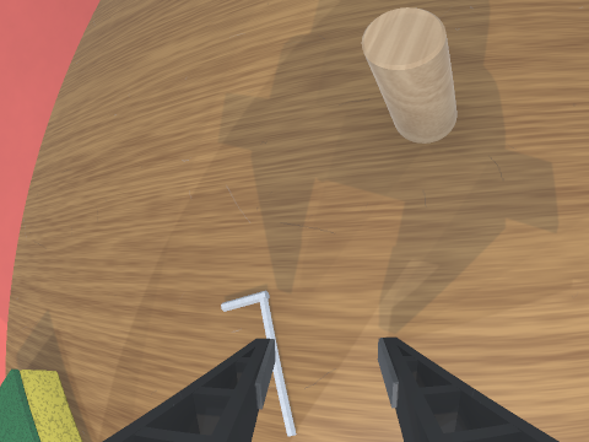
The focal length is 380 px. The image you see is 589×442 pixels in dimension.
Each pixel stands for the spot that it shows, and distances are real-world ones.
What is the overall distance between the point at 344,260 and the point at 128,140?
0.541ft

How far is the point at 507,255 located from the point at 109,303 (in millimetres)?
197

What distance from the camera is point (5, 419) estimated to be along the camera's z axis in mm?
170

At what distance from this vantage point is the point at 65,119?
283mm

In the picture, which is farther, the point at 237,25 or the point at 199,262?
the point at 237,25

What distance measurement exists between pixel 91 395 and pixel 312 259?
0.16 m

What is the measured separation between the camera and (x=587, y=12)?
0.12 m

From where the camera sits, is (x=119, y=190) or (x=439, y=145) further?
(x=119, y=190)

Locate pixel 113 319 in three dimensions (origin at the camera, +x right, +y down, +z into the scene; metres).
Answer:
(-0.101, 0.054, 0.192)

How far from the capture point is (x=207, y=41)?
0.22m

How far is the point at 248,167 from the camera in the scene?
0.18 meters

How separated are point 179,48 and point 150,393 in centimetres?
21.0

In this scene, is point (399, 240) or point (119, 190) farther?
point (119, 190)

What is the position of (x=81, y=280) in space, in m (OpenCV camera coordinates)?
(-0.134, 0.037, 0.213)

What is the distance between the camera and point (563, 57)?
4.92 inches

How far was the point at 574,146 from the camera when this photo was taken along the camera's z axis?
0.380ft

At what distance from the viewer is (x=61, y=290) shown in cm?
22.2

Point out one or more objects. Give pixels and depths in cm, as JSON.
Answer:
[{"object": "cylinder", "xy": [412, 71], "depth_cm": 10.1}, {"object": "hex key", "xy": [269, 334], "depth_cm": 14.6}]
